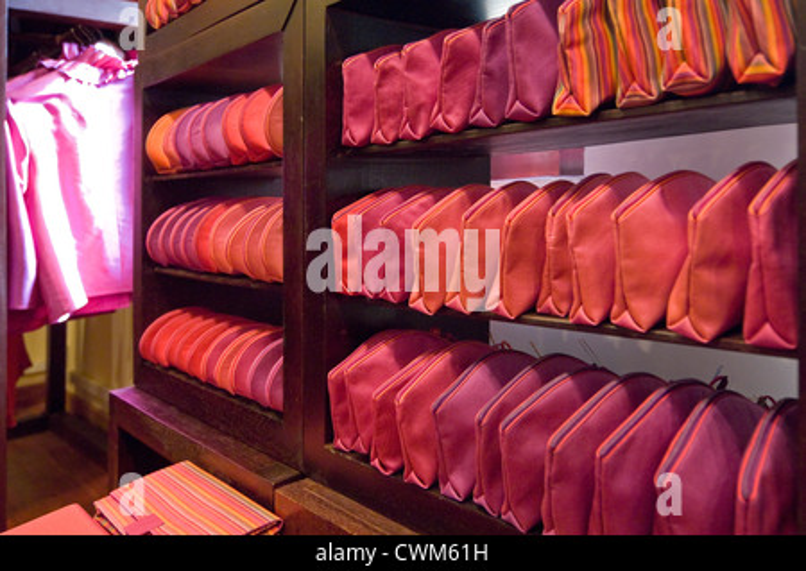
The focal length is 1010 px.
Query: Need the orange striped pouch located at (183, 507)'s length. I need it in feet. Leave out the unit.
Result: 0.9
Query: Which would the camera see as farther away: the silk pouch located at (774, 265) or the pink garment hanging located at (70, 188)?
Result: pink garment hanging
